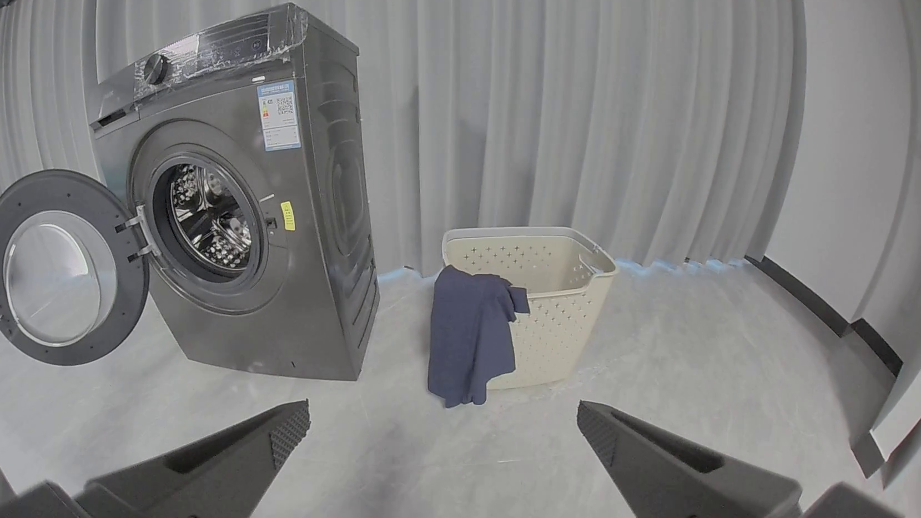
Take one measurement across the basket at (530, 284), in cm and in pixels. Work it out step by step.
Physical size ~ 42.0 cm
Edge pixels: (529, 227), (533, 385)
Size in the image = sqrt((533 - 529)**2 + (385 - 227)**2) = 158 px
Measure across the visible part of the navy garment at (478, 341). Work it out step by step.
Physical size ~ 16.6 cm
Edge pixels: (431, 332), (513, 349)
Size in the image = sqrt((513 - 431)**2 + (349 - 332)**2) = 84 px
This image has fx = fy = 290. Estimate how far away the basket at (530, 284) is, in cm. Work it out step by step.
Distance = focal length * physical size / size in the image = 290 * 42.0 / 158 = 77.1 cm
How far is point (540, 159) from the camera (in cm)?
95.2
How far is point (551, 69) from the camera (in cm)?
80.4
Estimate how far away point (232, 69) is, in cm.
35.8
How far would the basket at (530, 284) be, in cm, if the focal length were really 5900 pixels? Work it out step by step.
Distance = focal length * physical size / size in the image = 5900 * 42.0 / 158 = 1568.4 cm
